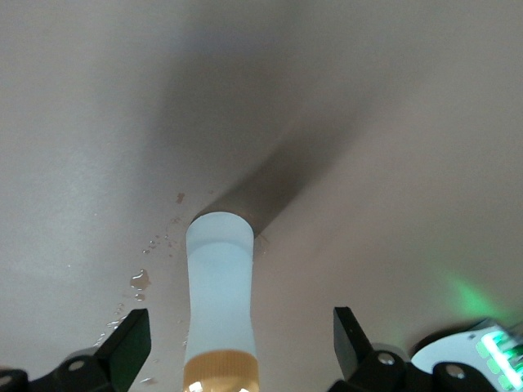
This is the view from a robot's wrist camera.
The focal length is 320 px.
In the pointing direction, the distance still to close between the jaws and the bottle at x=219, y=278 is 9.5cm.
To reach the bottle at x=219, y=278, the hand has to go left.
